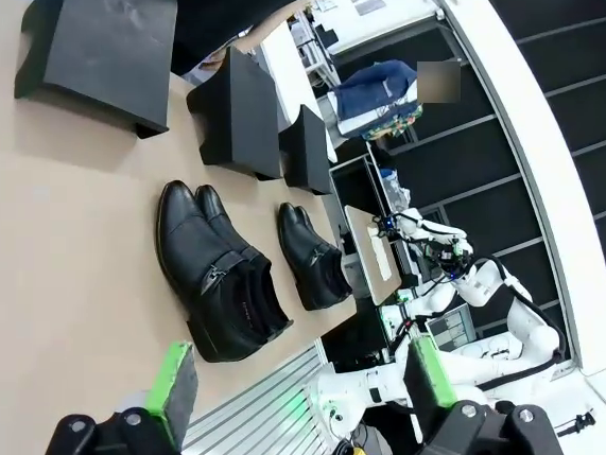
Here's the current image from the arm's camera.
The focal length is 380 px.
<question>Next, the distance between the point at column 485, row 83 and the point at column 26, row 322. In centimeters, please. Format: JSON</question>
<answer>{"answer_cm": 498.4}</answer>
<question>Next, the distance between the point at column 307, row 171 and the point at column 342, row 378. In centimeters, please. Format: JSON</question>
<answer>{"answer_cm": 61.0}</answer>
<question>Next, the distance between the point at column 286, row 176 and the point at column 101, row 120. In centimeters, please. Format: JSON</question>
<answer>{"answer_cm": 65.7}</answer>
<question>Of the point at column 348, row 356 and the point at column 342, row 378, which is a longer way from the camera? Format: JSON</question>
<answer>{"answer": "point at column 348, row 356"}</answer>
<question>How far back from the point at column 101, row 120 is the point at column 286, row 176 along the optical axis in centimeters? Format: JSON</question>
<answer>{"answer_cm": 61.5}</answer>
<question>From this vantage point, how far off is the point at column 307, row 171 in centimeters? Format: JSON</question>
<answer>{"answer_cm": 106.2}</answer>
